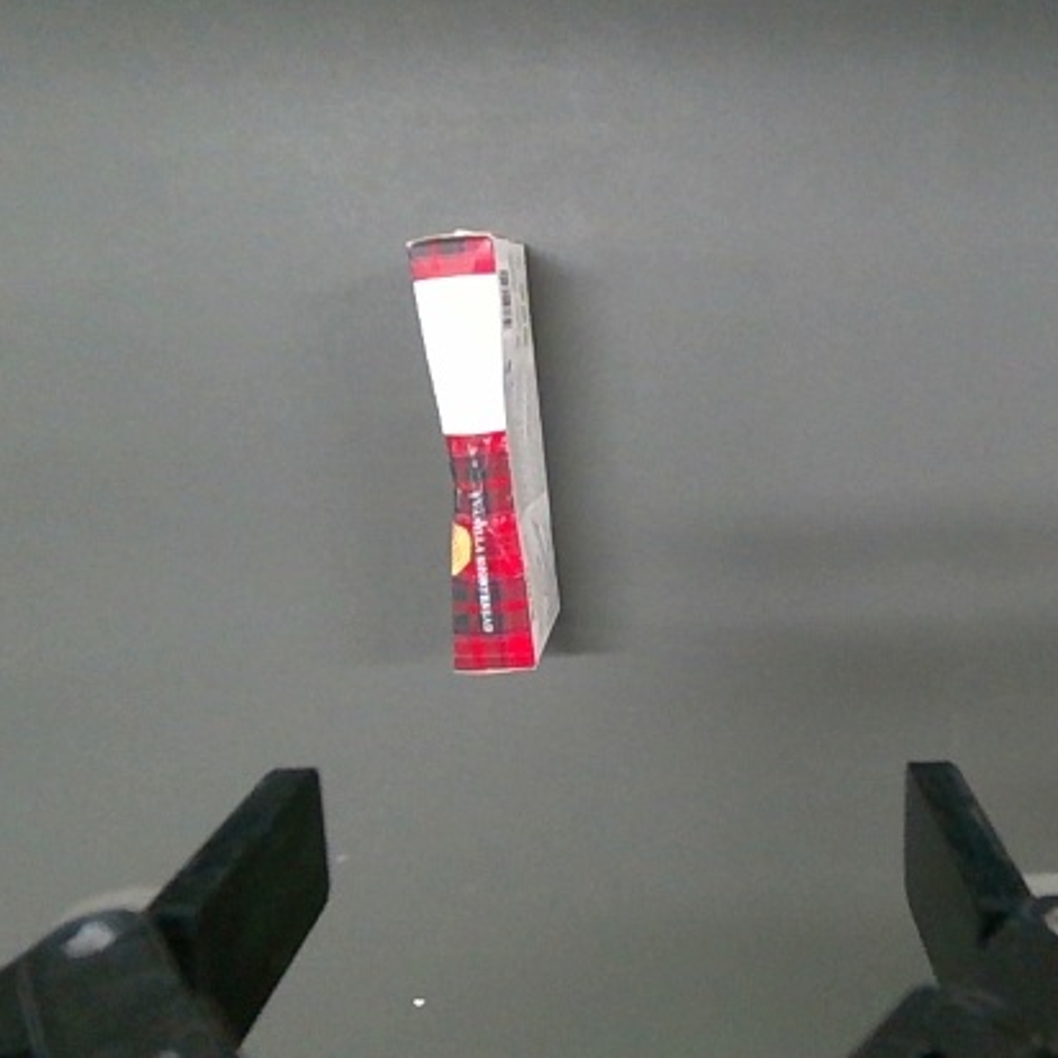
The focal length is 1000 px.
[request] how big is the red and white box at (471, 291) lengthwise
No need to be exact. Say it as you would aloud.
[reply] twenty-one centimetres
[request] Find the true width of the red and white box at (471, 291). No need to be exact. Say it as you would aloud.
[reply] five centimetres
